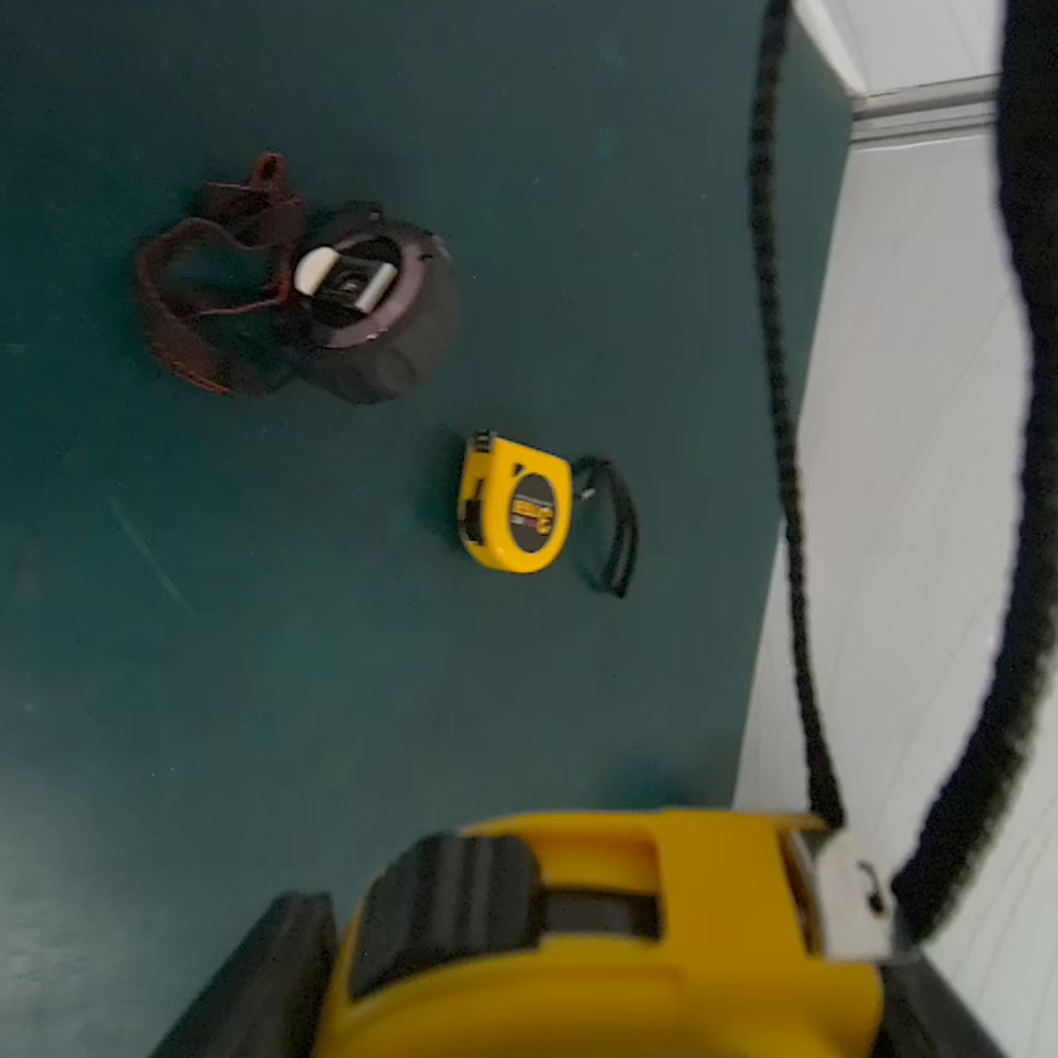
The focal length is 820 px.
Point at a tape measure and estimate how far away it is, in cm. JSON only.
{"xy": [594, 1036], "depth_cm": 6.9}
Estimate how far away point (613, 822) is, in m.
0.082
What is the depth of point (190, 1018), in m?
0.075
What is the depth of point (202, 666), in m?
0.285
